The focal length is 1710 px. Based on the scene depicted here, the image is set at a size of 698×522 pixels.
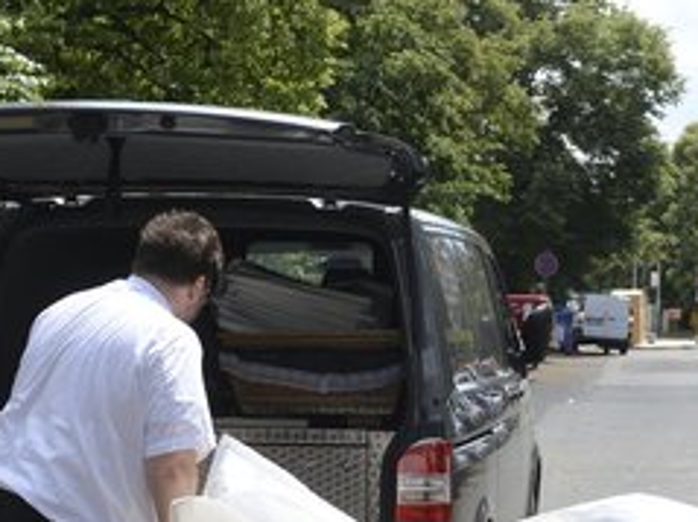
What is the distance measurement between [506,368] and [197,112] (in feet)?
10.8

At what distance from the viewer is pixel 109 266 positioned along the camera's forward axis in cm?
689

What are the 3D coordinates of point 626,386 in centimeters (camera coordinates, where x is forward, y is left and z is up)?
(3435, -562, -254)

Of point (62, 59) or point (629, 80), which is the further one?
point (629, 80)

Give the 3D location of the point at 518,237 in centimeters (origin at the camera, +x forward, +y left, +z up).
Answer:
(5525, -547, 76)

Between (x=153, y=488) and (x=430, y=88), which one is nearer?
(x=153, y=488)

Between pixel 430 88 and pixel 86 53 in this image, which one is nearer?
pixel 86 53

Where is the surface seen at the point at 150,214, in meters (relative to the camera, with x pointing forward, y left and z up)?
(6.60, 0.75, 0.17)

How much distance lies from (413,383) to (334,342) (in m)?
0.97

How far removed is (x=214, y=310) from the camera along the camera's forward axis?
23.5 feet

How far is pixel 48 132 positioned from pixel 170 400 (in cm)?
183

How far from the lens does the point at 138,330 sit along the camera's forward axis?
4334 millimetres

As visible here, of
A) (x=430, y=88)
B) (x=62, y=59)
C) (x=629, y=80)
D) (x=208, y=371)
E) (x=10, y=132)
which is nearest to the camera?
(x=10, y=132)

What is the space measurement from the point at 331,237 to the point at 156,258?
102 inches

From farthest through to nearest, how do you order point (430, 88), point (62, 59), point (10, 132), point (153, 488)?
1. point (430, 88)
2. point (62, 59)
3. point (10, 132)
4. point (153, 488)

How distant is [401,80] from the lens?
35.9m

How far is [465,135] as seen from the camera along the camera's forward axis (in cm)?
3971

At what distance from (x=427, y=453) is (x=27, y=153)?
71.1 inches

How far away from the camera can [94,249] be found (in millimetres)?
6856

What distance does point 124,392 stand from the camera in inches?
170

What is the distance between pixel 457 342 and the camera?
21.9ft

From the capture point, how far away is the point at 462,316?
7106mm

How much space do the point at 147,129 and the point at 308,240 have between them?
5.06 feet
